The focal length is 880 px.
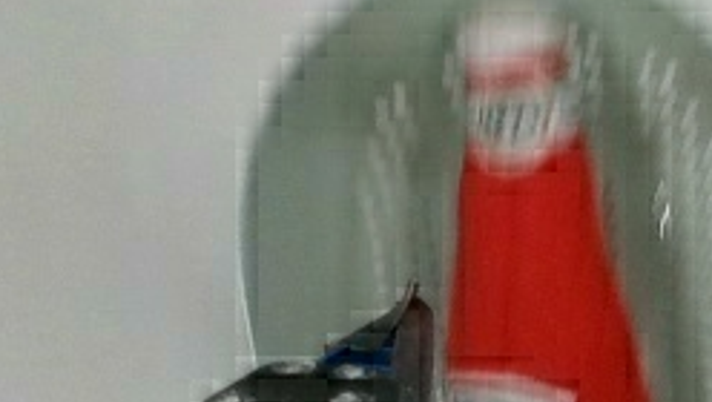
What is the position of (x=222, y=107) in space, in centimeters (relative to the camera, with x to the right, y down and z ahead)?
(-5.1, -3.6, 35.3)

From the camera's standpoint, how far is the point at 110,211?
363 mm

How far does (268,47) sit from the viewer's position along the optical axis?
1.127 feet

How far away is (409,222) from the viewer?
12.95 inches

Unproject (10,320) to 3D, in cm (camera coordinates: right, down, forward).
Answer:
(-13.4, 4.6, 37.0)

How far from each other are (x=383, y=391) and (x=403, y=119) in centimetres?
22.0

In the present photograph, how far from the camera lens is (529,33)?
12.47 inches

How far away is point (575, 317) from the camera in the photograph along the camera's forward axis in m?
0.30

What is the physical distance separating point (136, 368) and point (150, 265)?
42 millimetres

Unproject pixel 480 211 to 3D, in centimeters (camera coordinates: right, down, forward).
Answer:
(4.4, 0.4, 30.9)

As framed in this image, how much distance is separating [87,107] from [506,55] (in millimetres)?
164

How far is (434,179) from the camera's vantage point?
1.083ft

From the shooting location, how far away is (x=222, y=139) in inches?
13.99

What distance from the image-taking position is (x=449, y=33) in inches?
12.83

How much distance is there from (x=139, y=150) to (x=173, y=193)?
0.02 meters

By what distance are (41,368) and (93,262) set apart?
0.05m

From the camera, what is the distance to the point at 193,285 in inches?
14.36

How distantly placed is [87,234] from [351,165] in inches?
4.44
